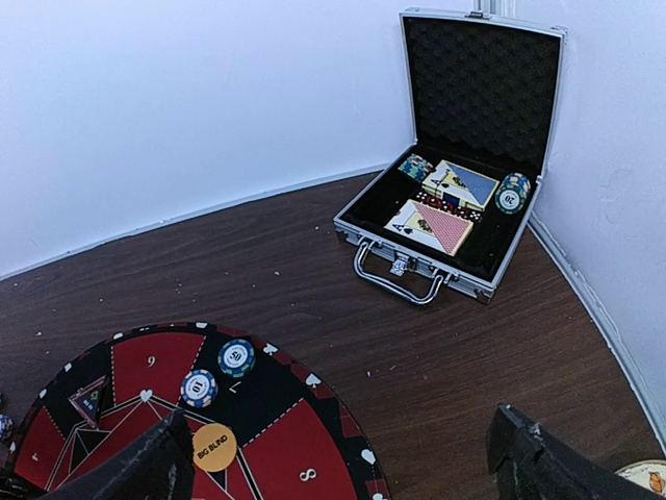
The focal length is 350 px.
Find the depth of the spot at pixel (117, 38). No need to be exact. Answer: 35 cm
What's the depth of the spot at pixel (87, 110) in this frame? No need to be exact. Answer: 41 cm
Distance of the spot at pixel (607, 41) relative to the spot at pixel (117, 38)? No need to be exact. Answer: 59 cm
Where along the depth axis is the spot at pixel (170, 476), counting from the camera? No need to be exact. Answer: 8 cm
Now find how far the spot at pixel (87, 110) is from the spot at pixel (553, 457). No need to be exact. Answer: 60 cm
Tell me the distance from the viewpoint to the spot at pixel (253, 146). No need to be exact. Answer: 51 cm
